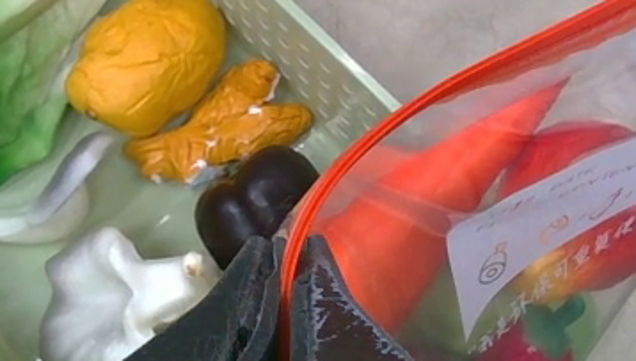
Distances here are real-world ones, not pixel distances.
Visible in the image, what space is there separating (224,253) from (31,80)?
0.14 meters

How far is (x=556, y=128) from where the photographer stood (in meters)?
0.18

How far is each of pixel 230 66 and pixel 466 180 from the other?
0.26m

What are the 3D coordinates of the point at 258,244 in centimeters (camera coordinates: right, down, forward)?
(-1.0, 1.1, 13.4)

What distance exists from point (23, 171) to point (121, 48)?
0.301 ft

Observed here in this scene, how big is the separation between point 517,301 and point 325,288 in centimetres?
10.7

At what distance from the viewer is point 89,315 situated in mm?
351

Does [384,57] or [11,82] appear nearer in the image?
[11,82]

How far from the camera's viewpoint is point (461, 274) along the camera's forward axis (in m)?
0.18

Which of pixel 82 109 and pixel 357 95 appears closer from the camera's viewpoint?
pixel 357 95

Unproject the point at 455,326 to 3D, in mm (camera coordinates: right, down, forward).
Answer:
(34, 35, 189)

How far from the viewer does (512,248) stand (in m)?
0.19

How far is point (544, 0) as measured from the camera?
437mm

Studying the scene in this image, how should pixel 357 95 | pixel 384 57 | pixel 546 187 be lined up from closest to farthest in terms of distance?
pixel 546 187
pixel 357 95
pixel 384 57

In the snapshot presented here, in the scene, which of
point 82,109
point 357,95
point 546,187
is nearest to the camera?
point 546,187

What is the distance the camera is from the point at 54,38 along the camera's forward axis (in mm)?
384

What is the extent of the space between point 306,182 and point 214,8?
113mm

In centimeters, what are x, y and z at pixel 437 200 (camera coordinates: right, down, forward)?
(2.6, 0.4, 17.0)

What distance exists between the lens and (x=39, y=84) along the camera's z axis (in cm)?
38.8

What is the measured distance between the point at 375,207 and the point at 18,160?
28.7cm

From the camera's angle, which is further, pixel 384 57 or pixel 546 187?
pixel 384 57

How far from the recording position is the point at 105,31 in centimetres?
37.2

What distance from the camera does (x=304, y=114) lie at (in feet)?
1.31
